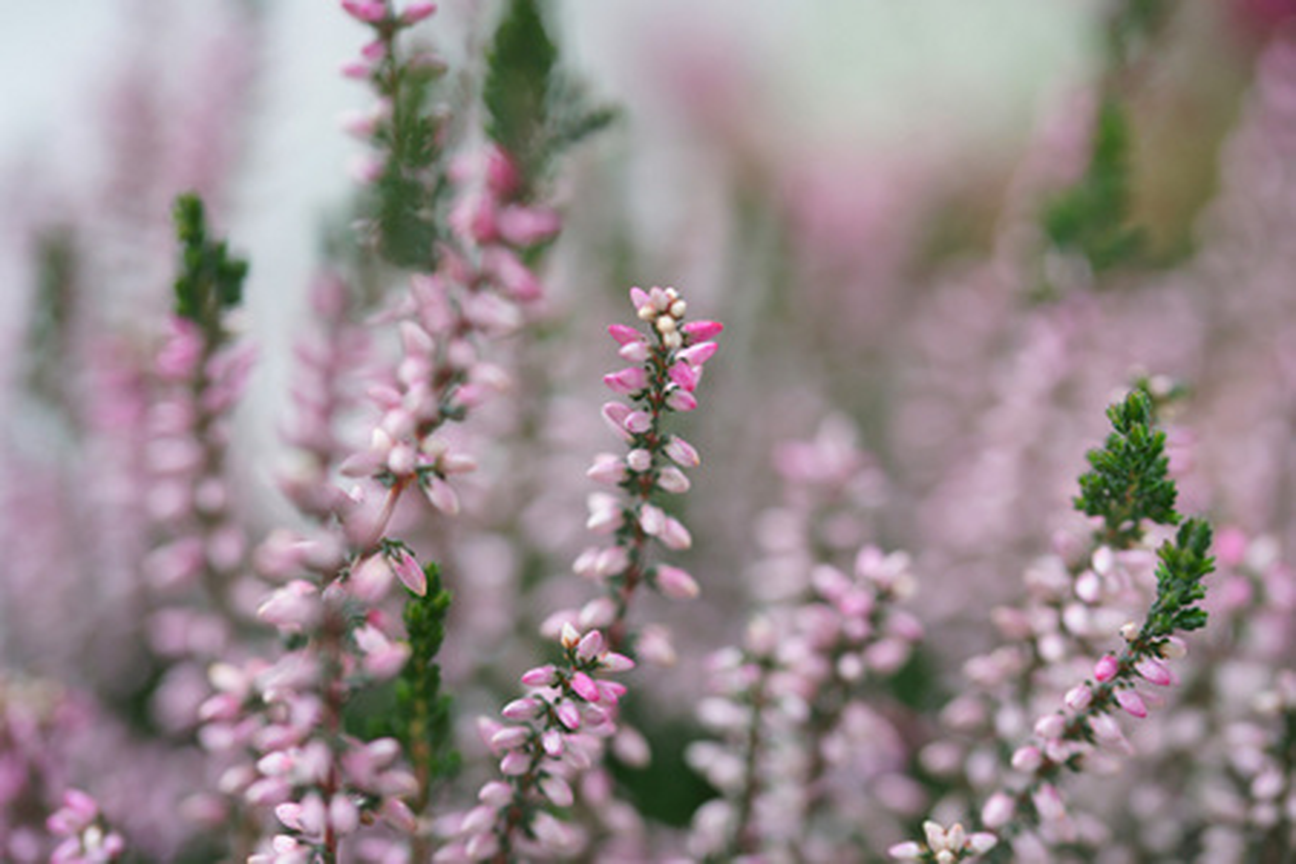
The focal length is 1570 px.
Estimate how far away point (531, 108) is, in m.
0.182
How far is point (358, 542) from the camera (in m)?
0.149
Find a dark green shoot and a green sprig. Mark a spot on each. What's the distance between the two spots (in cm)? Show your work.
Dark green shoot: pixel (427, 689), depth ≈ 15.5 cm
Green sprig: pixel (1130, 476), depth ≈ 15.5 cm
Difference in the image plane ≈ 7.2 cm
Depth difference = 15.5 − 15.5 = 0.0 cm
Distance = √(difference in the image plane² + depth difference²) = √(7.2² + 0.0²) = 7.2 cm
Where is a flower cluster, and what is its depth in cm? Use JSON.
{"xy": [646, 459], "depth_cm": 15.5}
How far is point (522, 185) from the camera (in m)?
0.181
